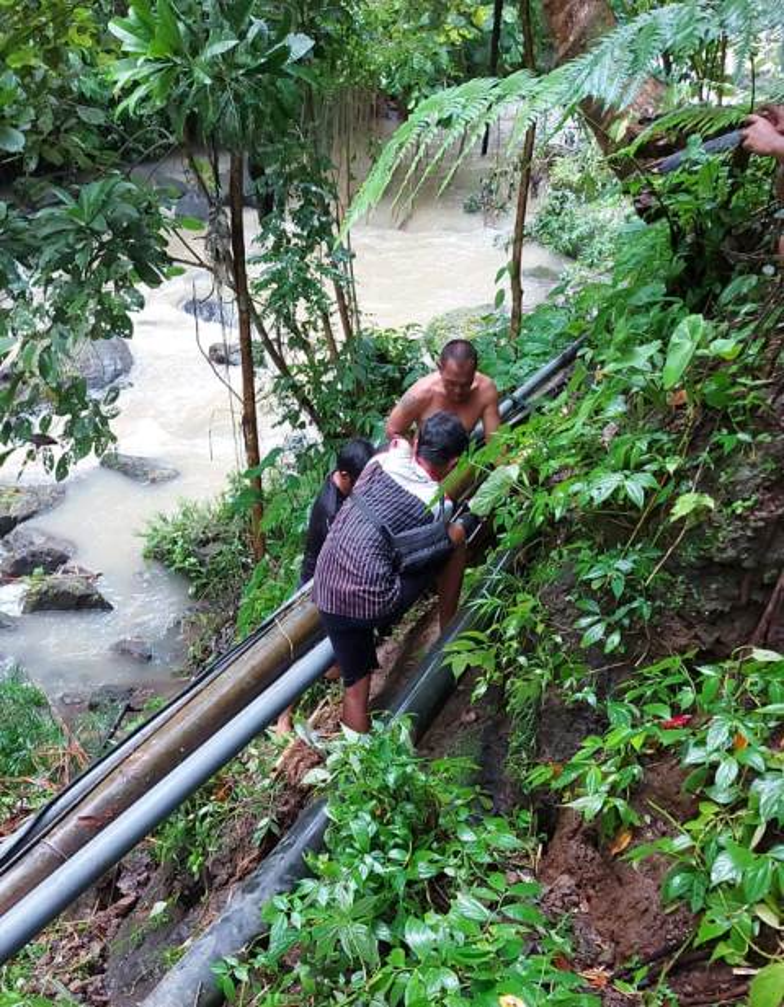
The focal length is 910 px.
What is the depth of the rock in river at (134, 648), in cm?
753.9
